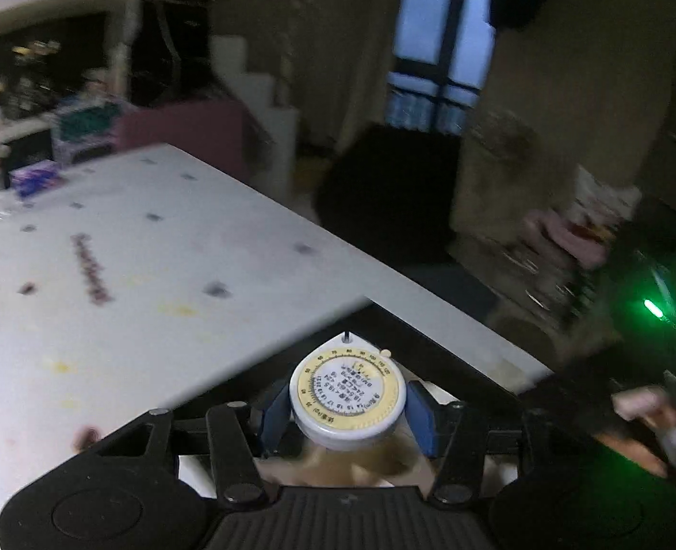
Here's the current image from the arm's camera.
Tell me the distance between the spot at pixel (x=262, y=540) and the spot at pixel (x=216, y=330). Measure in m.
0.320

What's the distance from my viewpoint to the spot at pixel (x=217, y=386), in m?
0.213

Give me the range from the camera to the spot at pixel (x=398, y=268). Measure in m.
1.121

Give the depth of the spot at pixel (x=285, y=352) relative to the camera. Measure in m.
0.252

So how far away from us is the spot at pixel (x=560, y=103) in this picture, in m?
1.564

